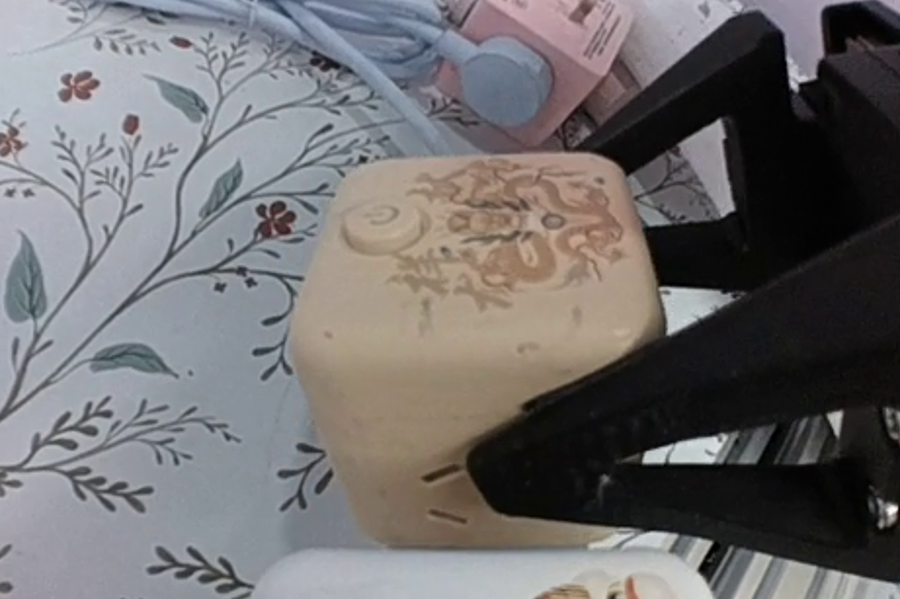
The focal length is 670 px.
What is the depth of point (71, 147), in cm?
19.5
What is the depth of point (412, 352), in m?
0.090
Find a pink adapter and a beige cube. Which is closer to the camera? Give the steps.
Pink adapter: at (539, 2), depth ≈ 24.7 cm
Beige cube: at (475, 283), depth ≈ 9.5 cm
Depths: 9.5 < 24.7
Closer: beige cube
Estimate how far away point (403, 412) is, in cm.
9.6
